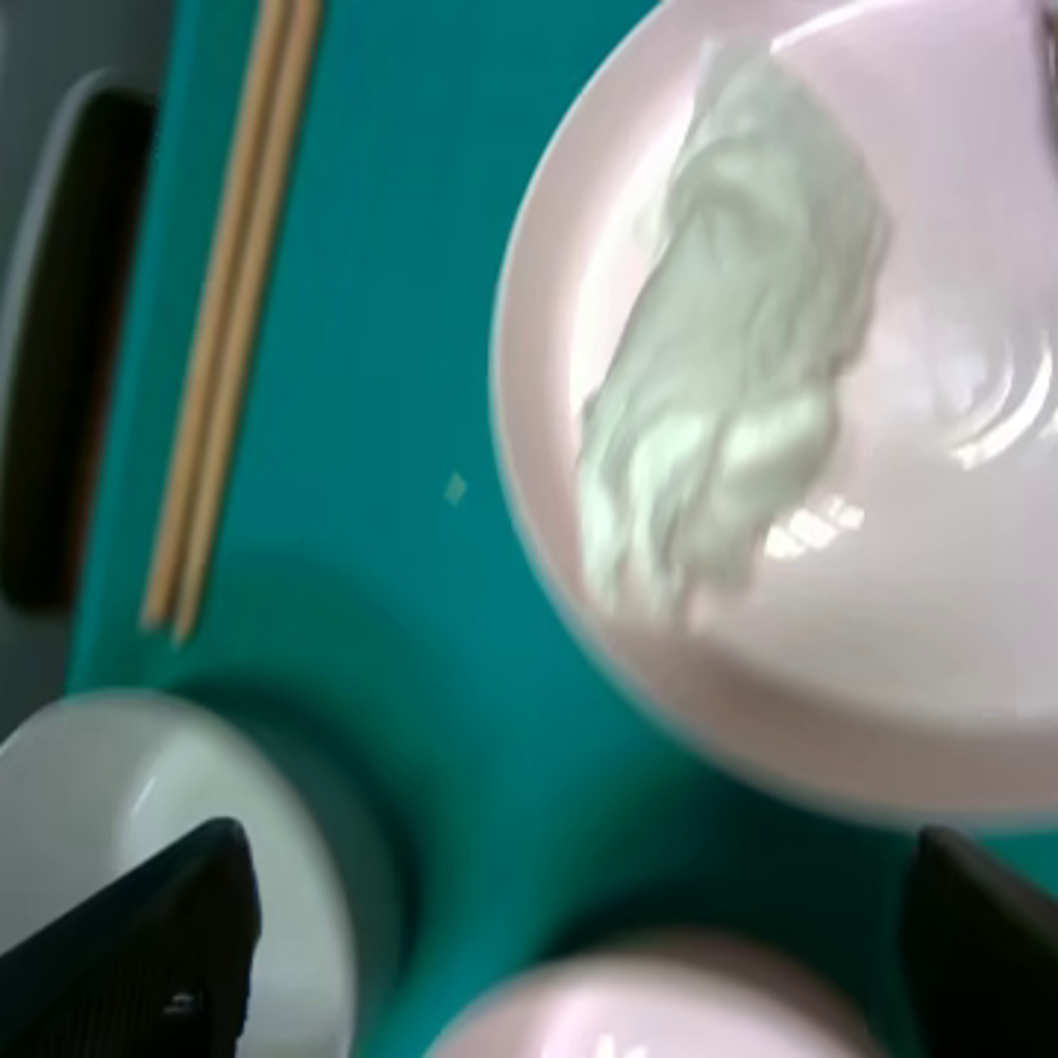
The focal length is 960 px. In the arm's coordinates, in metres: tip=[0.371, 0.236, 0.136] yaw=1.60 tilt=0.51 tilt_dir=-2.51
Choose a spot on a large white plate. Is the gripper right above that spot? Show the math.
Large white plate: at (930, 677)
Where the gripper would land: (744, 674)
Offset right in the picture ≈ 0.039 m
Offset up in the picture ≈ 0.001 m
Picture right, in the arm's axes = (cos(yaw), sin(yaw)) = (cos(1.60), sin(1.60)) = (-0.029, 1.000)
Picture up, in the arm's axes = (-sin(yaw), cos(yaw)) = (-1.000, -0.029)
Move = offset right × picture right + offset up × picture up = 0.039 × (-0.029, 1.000) + 0.001 × (-1.000, -0.029) = (-0.002, 0.039) m
New position = tip + move = (0.371, 0.236) + (-0.002, 0.039) = (0.369, 0.275) m
Distance to move = √((-0.002)² + 0.039²) = 0.039 m
Lined up (within 0.02 m)? 0.039 ≥ 0.02, so no
